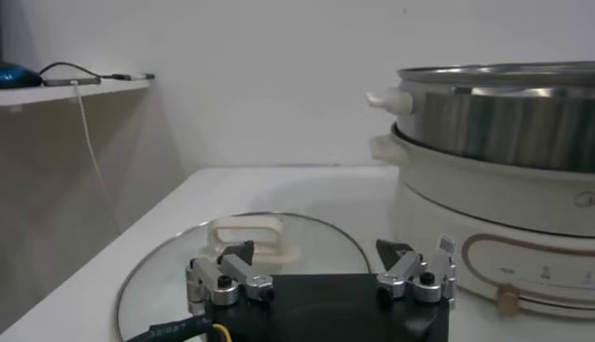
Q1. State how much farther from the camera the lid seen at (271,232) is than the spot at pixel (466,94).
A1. 9.7 centimetres.

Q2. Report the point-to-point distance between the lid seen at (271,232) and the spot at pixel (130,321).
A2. 16.4 centimetres.

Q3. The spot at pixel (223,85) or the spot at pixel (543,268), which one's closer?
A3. The spot at pixel (543,268).

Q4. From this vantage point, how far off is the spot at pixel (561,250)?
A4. 25.1 centimetres.

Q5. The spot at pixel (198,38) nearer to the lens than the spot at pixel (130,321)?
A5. No.

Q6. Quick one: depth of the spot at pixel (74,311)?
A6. 31.8 centimetres.

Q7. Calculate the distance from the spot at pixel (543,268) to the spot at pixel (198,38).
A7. 68.7 centimetres.

